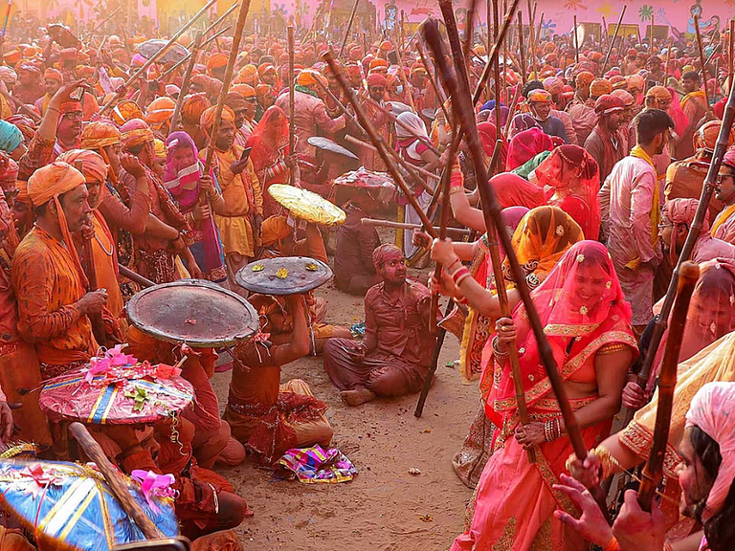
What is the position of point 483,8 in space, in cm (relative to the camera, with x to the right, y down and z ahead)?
(440, -1014, 2934)

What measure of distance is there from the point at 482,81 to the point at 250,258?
464 cm

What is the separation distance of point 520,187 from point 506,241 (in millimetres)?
3337

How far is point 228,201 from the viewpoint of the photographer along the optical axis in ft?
24.2

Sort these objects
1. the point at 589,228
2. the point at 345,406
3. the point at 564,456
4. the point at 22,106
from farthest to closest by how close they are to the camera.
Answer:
1. the point at 22,106
2. the point at 345,406
3. the point at 589,228
4. the point at 564,456

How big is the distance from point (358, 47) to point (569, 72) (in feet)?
18.7

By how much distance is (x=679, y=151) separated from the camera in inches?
413

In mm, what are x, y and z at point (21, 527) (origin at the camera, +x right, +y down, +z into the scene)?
(-1240, 904, 2711)

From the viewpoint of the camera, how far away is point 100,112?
7948mm

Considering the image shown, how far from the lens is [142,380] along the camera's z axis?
11.8 ft

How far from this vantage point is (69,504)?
2.25 metres

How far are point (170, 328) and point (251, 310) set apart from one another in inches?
24.2

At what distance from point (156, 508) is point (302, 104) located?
29.6ft

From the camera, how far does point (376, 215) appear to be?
34.3 ft

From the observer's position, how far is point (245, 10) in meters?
5.29

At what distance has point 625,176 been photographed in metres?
5.77

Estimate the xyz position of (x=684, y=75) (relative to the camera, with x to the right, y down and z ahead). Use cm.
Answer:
(630, -399, 1554)

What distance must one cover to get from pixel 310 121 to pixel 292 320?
6.37 m

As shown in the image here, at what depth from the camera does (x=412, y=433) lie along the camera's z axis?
19.6 ft

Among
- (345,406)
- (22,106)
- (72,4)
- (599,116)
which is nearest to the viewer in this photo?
(345,406)

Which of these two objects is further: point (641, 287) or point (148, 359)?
point (641, 287)
